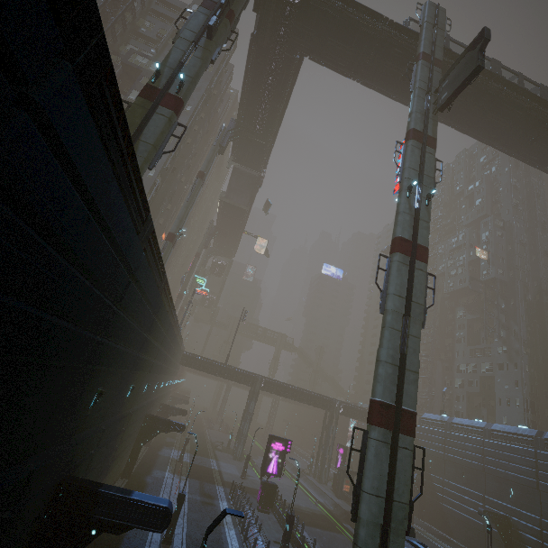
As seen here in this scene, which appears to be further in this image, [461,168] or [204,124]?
[461,168]

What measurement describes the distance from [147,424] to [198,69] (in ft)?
88.3

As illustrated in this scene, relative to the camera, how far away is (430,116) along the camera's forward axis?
21196 millimetres

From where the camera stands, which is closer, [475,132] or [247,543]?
[247,543]

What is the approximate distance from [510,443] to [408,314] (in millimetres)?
32811

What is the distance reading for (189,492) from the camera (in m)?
24.5

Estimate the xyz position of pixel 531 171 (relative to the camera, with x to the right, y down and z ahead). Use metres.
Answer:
(60.17, -23.90, 69.00)

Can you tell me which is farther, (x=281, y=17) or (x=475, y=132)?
(x=475, y=132)

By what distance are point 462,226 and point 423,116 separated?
65333 mm

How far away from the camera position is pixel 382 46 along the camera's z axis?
90.6 ft

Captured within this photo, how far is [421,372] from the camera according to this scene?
6616cm

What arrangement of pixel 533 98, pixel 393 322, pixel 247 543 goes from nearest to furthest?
1. pixel 393 322
2. pixel 247 543
3. pixel 533 98

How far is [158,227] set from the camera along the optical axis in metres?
45.9

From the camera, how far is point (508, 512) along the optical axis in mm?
30955

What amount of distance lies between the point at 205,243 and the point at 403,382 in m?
50.1

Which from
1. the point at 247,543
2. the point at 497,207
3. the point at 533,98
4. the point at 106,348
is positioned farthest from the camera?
the point at 497,207

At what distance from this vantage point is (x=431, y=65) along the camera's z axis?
23.3 meters

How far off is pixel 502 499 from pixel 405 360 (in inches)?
1323

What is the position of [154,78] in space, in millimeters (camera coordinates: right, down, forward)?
(-6531, -10622, 15786)

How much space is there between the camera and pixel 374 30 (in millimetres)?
26664

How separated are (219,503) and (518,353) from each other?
53.7 metres

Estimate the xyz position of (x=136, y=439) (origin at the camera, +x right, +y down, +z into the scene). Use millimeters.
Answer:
(-11692, 14046, 24046)

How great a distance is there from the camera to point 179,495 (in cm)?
1694
